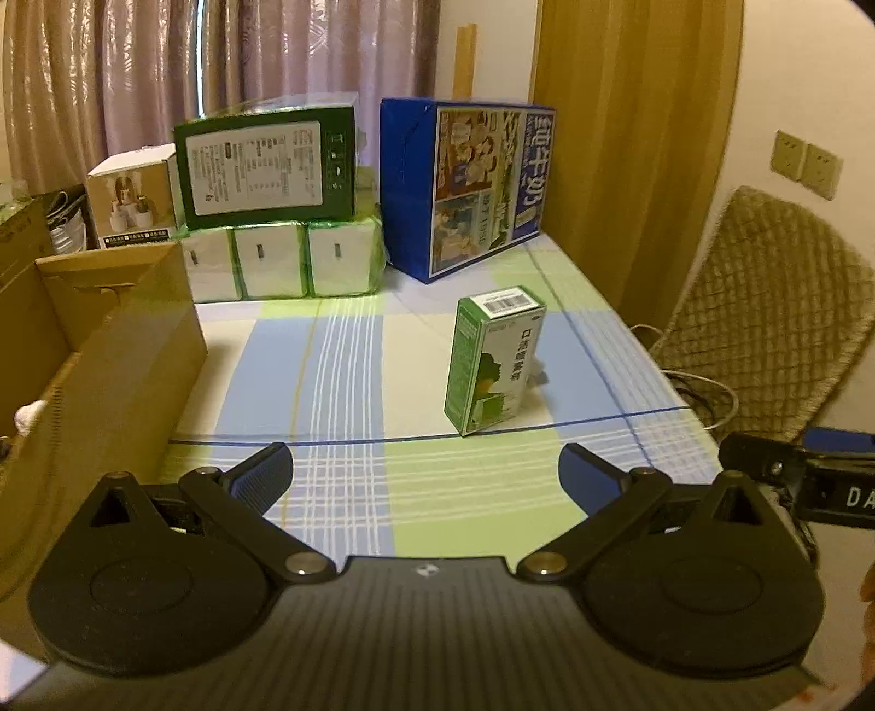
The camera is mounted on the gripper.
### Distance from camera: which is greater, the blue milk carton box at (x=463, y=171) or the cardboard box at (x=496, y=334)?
the blue milk carton box

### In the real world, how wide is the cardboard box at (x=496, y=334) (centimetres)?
approximately 6.3 cm

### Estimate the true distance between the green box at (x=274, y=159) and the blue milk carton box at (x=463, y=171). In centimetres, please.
approximately 22.4 cm

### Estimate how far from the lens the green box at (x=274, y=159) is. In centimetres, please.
approximately 37.7 cm

